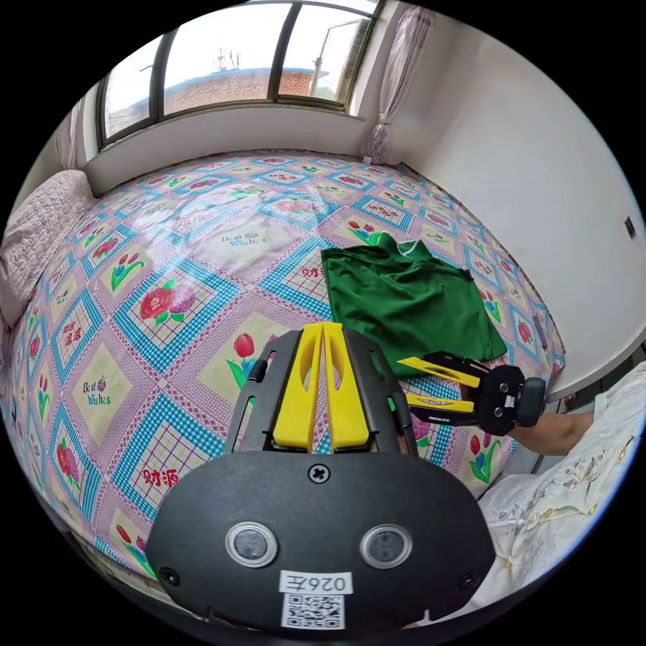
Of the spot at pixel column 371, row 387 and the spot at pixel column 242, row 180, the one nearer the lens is the spot at pixel column 371, row 387.
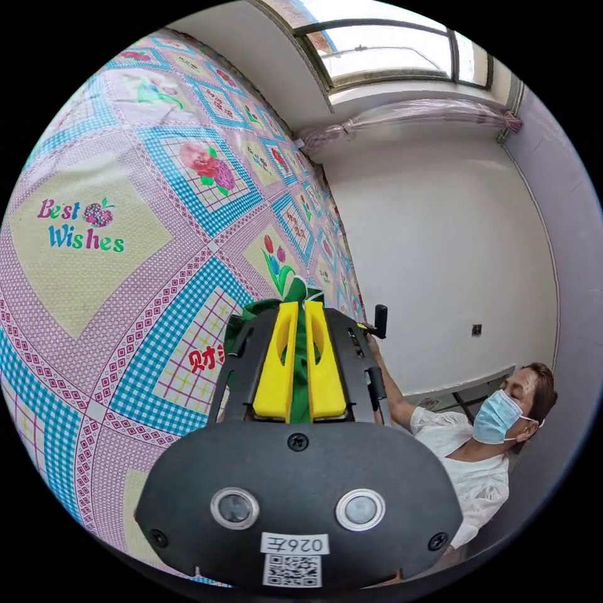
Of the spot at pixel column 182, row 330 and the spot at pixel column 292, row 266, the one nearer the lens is the spot at pixel column 182, row 330.
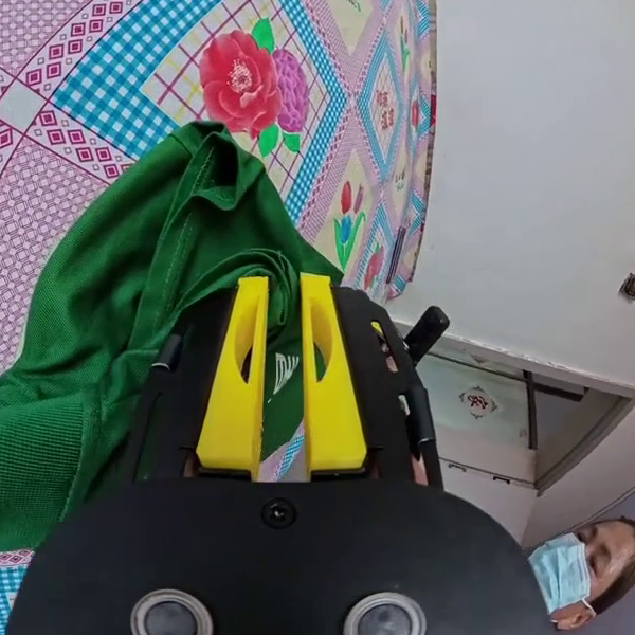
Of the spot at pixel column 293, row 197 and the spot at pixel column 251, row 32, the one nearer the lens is the spot at pixel column 251, row 32.
